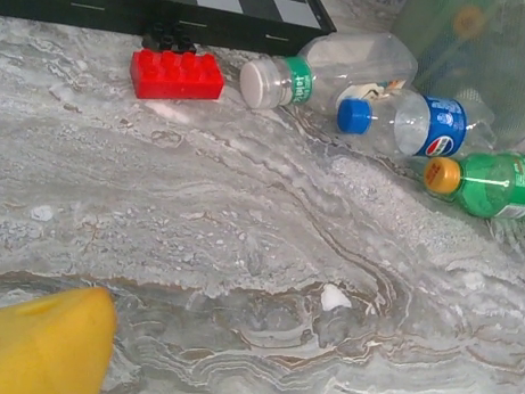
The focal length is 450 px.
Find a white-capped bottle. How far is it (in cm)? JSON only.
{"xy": [339, 66], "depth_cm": 38.6}
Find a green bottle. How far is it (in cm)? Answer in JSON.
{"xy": [511, 186], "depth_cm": 37.7}
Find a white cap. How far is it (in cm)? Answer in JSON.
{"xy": [259, 74], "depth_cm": 35.1}
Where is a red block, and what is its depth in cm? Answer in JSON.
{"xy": [162, 75], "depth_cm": 32.8}
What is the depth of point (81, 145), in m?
0.283
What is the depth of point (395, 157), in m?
0.420
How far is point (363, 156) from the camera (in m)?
0.401
